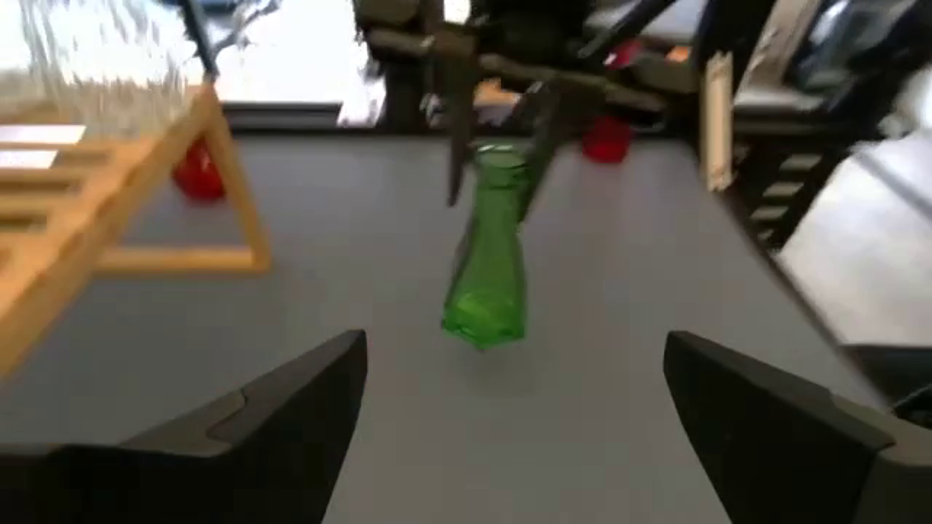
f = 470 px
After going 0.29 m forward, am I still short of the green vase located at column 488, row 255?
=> no
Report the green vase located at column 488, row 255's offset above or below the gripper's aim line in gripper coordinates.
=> 0.033 m down
